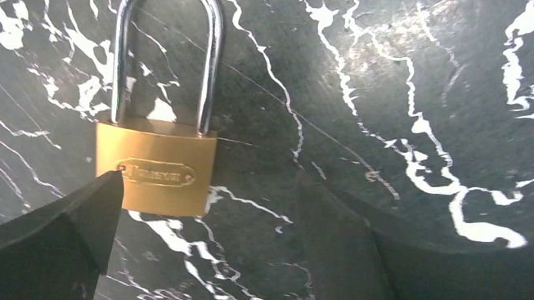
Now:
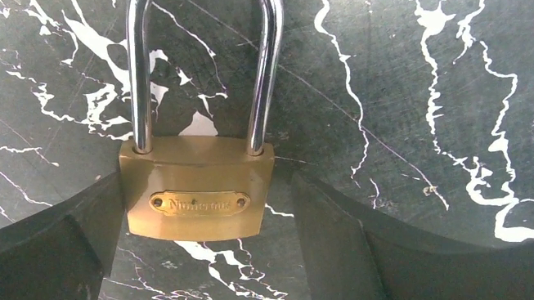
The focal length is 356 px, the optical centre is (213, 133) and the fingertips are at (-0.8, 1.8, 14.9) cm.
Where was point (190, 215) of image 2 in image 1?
[147, 183]
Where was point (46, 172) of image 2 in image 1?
[51, 154]
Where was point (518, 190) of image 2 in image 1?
[461, 176]
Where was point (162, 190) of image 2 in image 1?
[126, 158]
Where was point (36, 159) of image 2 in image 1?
[44, 143]
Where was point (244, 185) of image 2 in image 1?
[192, 159]
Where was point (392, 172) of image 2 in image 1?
[331, 156]
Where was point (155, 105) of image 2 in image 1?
[128, 93]
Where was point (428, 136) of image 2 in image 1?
[352, 118]
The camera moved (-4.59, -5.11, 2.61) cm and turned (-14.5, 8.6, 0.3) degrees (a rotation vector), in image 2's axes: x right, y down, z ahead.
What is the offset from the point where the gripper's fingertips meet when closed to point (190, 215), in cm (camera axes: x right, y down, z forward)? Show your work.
Match in image 1: (147, 183)
Lens distortion: small
With the camera's turn undone = (147, 183) rotated by (14.5, -8.6, -0.3) degrees = (90, 93)
Shift in y = 93 − 215 = -122 px
Pixels from centre = 93 − 133 = -40 px
Depth = (focal length × move down − pixels from centre × move ahead) ÷ shift = (356 × (-5.11) − (-40) × 2.61) ÷ (-122) = (-1819.16 − (-104.4)) ÷ (-122) = -1714.76 ÷ (-122) = 14.1 cm
Right of the camera = (x − centre x) × depth ÷ focal length = (190 − 213) × 14.1 ÷ 356 = -0.9 cm
Down from the camera = (y − centre y) × depth ÷ focal length = (215 − 133) × 14.1 ÷ 356 = 3.2 cm
From the fingertips = (right, down, depth) − fingertips = (-0.9, 3.2, 14.1) − (-0.8, 1.8, 14.9) = (-0.1, 1.4, -0.8) cm
Between the fingers? yes
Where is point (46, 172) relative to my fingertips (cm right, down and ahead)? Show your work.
Match in image 1: (51, 154)
Lens distortion: small
With the camera's turn undone = (51, 154) rotated by (14.5, -8.6, -0.3) degrees = (-23, 62)
Shift in y = 62 − 172 = -110 px
Pixels from centre = 62 − 133 = -71 px
Depth = (focal length × move down − pixels from centre × move ahead) ÷ shift = (356 × (-5.11) − (-71) × 2.61) ÷ (-110) = (-1819.16 − (-185.31)) ÷ (-110) = -1633.85 ÷ (-110) = 14.9 cm
Right of the camera = (x − centre x) × depth ÷ focal length = (46 − 213) × 14.9 ÷ 356 = -7.0 cm
Down from the camera = (y − centre y) × depth ÷ focal length = (172 − 133) × 14.9 ÷ 356 = 1.6 cm
From the fingertips = (right, down, depth) − fingertips = (-7.0, 1.6, 14.9) − (-0.8, 1.8, 14.9) = (-6.2, -0.2, 0.0) cm
Between the fingers? no
